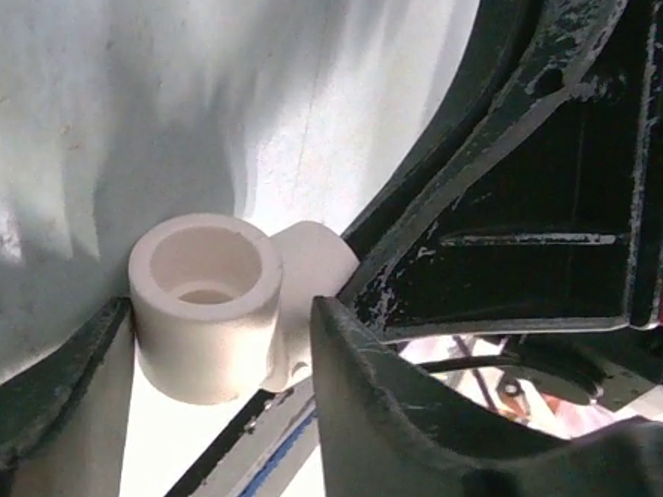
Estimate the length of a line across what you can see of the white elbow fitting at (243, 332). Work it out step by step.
Real span ≈ 4.0 cm
Edges: (243, 222), (243, 394)
Span in the image = 394 − 222 = 172 px
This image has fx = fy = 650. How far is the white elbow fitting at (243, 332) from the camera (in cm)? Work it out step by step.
Depth = focal length × real span ÷ span in the image = 650 × 4.0 ÷ 172 = 15.1 cm
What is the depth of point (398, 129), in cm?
28.3
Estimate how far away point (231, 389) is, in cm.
14.9
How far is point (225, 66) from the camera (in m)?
0.146
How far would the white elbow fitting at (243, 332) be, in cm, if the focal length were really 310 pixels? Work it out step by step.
Depth = focal length × real span ÷ span in the image = 310 × 4.0 ÷ 172 = 7.2 cm
